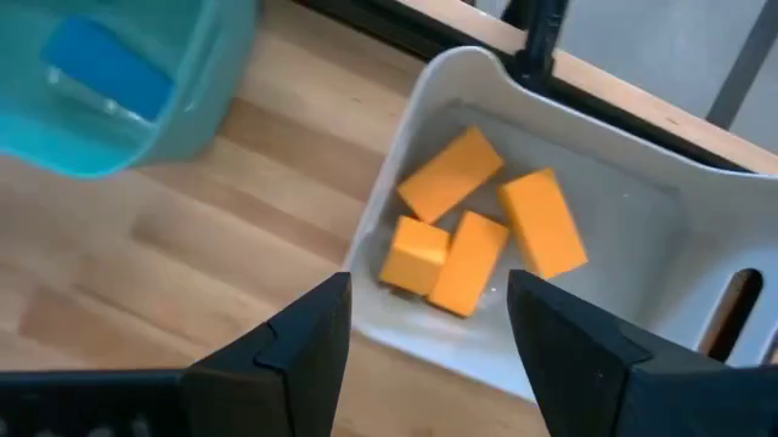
How far across, left or right, is the white-grey bin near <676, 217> from the jaws? In cm, please.

right by 17.2 cm

Estimate the distance between the fingertips and the orange cube near <415, 261>. In cm, please.

11.3 cm

If the hand keeps moving straight where it points, how far until the fingertips are level with the white-grey bin? In cm, please.

14.4 cm

